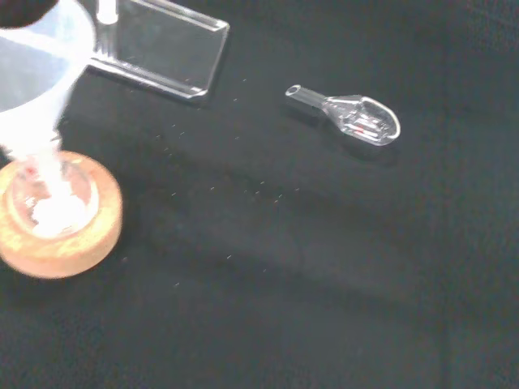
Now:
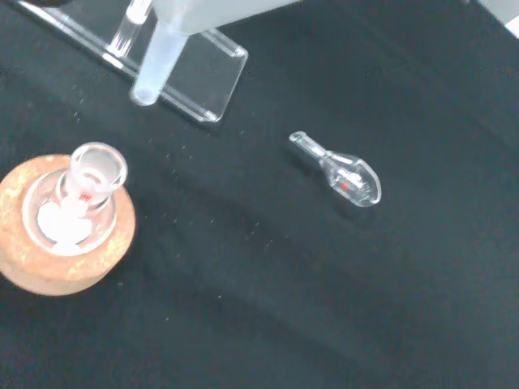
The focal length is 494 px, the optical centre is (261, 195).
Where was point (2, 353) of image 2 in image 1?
[18, 335]
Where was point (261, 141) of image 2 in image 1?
[256, 104]
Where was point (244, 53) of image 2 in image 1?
[225, 25]
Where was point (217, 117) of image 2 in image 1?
[203, 91]
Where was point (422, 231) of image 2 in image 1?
[459, 157]
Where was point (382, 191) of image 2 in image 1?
[401, 125]
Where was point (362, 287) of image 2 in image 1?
[392, 225]
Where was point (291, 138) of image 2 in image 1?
[287, 93]
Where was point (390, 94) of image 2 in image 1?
[401, 27]
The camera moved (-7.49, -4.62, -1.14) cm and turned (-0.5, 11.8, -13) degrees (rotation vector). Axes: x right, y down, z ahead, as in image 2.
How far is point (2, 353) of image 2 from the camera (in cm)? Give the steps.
In image 1: (18, 335)
Lens distortion: small
Without the rotation = (18, 335) rotated by (0.5, -11.8, 13) degrees = (-154, 271)
Shift in x = -154 - 2 = -156 px
Pixels from centre = -154 - 261 = -415 px
Depth = (focal length * move right - pixels from centre * move ahead) / shift = (494 * (-7.49) - (-415) * (-1.14)) / (-156) = (-3700.06 - 473.1) / (-156) = -4173.16 / (-156) = 26.8 cm
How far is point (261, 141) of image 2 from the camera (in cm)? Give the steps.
In image 1: (256, 104)
Lens distortion: small
Without the rotation = (256, 104) rotated by (0.5, -11.8, 13) degrees = (175, 87)
Shift in x = 175 - 261 = -86 px
Pixels from centre = 175 - 261 = -86 px
Depth = (focal length * move right - pixels from centre * move ahead) / shift = (494 * (-7.49) - (-86) * (-1.14)) / (-86) = (-3700.06 - 98.04) / (-86) = -3798.1 / (-86) = 44.2 cm
